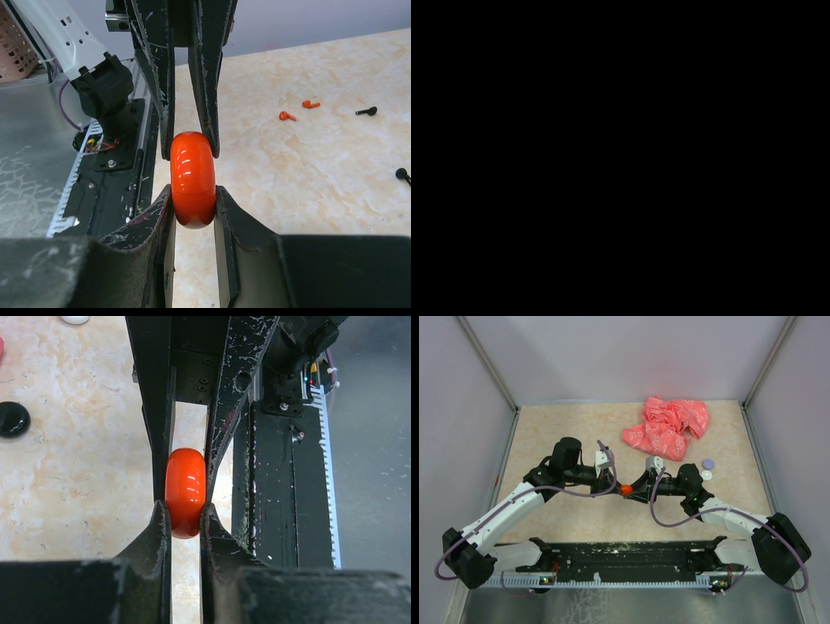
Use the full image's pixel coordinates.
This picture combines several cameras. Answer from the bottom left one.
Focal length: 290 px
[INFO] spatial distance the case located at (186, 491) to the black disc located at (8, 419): 32.5 cm
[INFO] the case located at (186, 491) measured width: 2.0 cm
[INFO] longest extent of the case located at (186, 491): 4.5 cm
